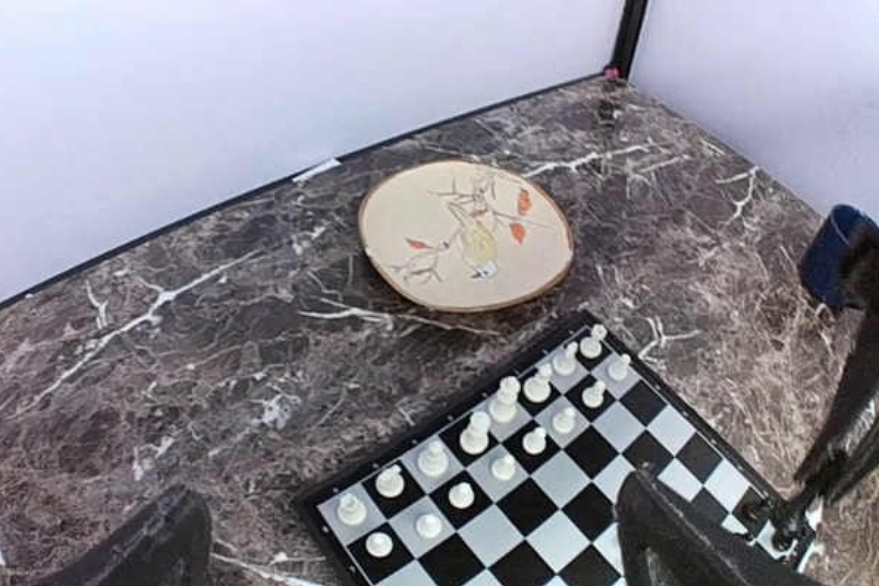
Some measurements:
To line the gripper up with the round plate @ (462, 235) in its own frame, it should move 0.05 m to the right and 0.10 m down.
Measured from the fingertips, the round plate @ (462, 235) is 0.40 m away.
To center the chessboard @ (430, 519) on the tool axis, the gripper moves 0.01 m to the right and 0.18 m down.
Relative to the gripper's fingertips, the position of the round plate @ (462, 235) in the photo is higher.
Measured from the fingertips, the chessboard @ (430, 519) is 0.23 m away.
